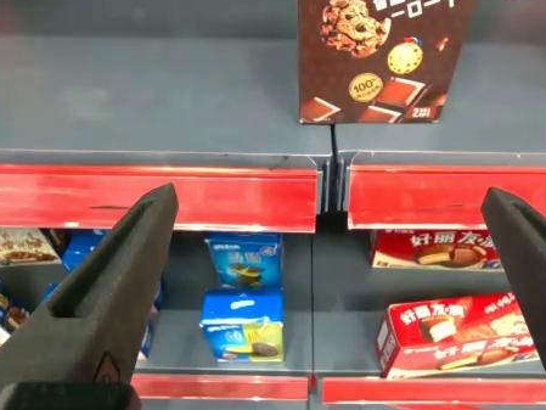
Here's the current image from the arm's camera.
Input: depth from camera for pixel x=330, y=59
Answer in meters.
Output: 0.221
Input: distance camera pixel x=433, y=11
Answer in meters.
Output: 0.198
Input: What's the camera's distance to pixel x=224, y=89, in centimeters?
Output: 29.1
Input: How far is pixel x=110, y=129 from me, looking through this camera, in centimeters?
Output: 26.7
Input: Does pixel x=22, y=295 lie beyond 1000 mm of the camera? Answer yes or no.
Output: No.
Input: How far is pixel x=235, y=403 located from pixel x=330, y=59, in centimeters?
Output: 51.5
